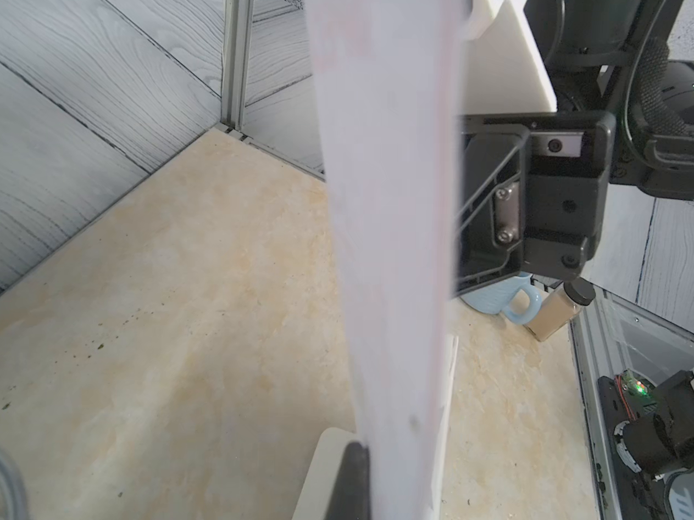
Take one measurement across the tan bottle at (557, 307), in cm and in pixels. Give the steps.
Physical size ≈ 10.7 cm
Endpoints: (531, 331), (588, 282)
Apparent size = √((588 - 531)² + (331 - 282)²) = 75 px
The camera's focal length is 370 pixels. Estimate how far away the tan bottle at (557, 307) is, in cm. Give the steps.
Depth = focal length × physical size / apparent size = 370 × 10.7 / 75 = 52.8 cm
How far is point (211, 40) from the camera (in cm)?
56.2
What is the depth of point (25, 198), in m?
0.37
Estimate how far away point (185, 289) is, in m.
0.44
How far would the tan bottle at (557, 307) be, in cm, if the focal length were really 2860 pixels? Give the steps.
Depth = focal length × physical size / apparent size = 2860 × 10.7 / 75 = 408.0 cm
